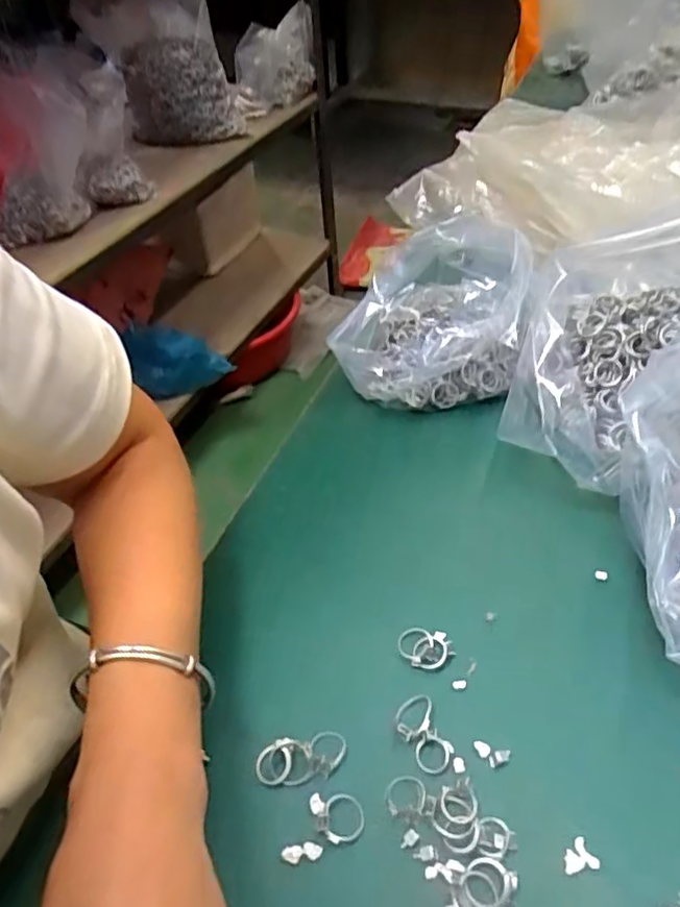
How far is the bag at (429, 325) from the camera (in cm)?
51.0
